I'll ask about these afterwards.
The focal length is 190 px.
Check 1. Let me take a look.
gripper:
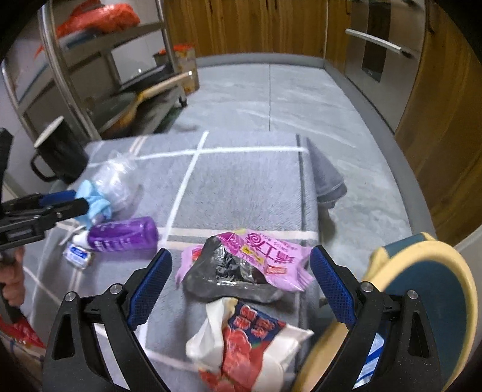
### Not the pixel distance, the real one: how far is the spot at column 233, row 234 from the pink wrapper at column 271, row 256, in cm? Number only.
3.0

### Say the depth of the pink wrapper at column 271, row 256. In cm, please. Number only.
12.1

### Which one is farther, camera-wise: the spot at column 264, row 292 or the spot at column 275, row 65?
spot at column 275, row 65

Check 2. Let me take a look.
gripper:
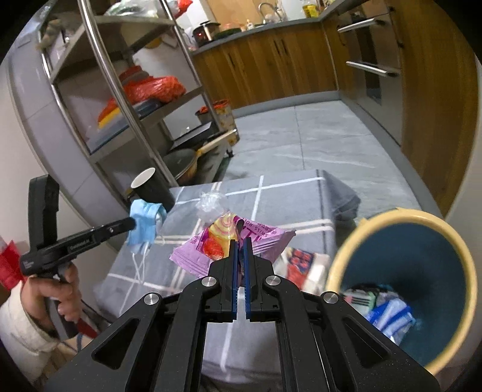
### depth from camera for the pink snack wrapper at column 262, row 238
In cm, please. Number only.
13.9

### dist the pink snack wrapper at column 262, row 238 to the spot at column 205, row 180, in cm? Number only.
66.7

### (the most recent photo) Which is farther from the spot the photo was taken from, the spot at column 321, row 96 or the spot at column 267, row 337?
spot at column 321, row 96

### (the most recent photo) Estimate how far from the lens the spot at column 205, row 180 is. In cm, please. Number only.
77.5

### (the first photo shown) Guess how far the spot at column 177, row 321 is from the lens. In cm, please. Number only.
12.6

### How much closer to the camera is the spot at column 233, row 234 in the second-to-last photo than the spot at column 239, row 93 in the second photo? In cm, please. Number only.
136.6

